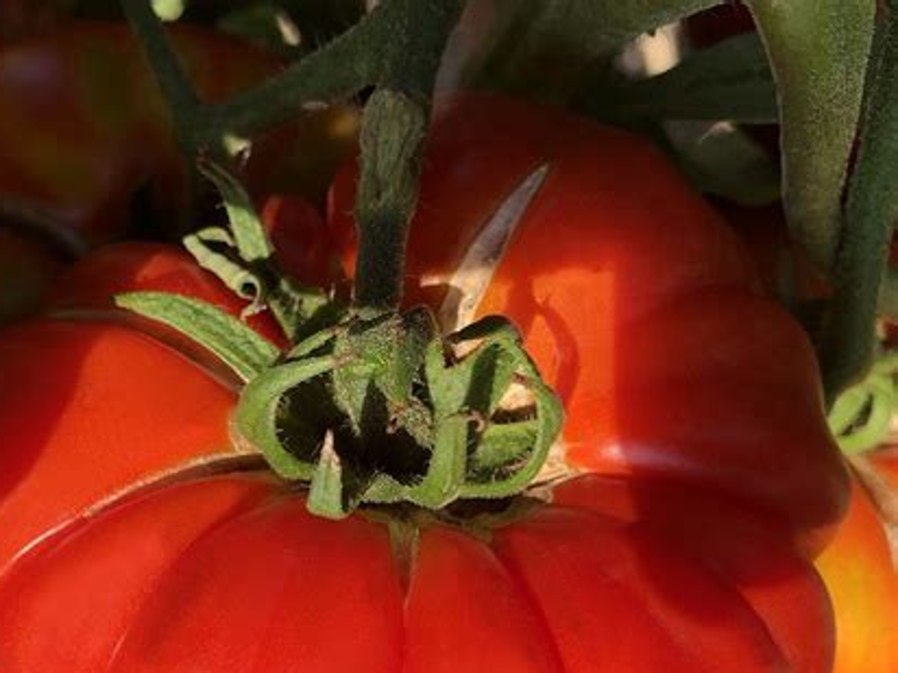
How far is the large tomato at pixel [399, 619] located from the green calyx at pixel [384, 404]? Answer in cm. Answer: 2.8 cm
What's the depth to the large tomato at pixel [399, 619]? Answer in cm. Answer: 34.0 cm
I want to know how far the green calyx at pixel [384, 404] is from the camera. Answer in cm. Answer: 34.4 cm
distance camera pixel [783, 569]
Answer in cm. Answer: 36.4 cm
